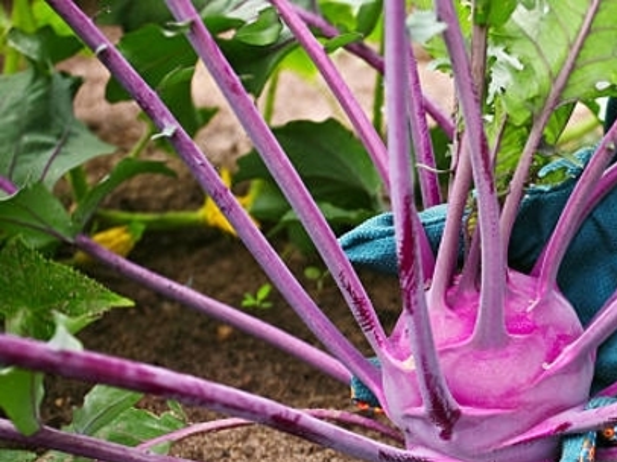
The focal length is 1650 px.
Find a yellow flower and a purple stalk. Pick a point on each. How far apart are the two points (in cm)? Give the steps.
Yellow flower: pixel (216, 213), depth ≈ 85.0 cm
Purple stalk: pixel (218, 427), depth ≈ 70.2 cm
Offset in the image plane ≈ 10.8 cm
Depth offset = 85.0 - 70.2 = 14.8 cm
Distance = √(offset in the image plane² + depth offset²) = √(10.8² + 14.8²) = 18.3 cm
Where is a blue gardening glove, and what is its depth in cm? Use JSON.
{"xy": [611, 268], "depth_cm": 70.8}
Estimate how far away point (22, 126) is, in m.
0.730
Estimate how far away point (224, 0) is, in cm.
72.3
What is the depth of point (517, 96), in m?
0.614
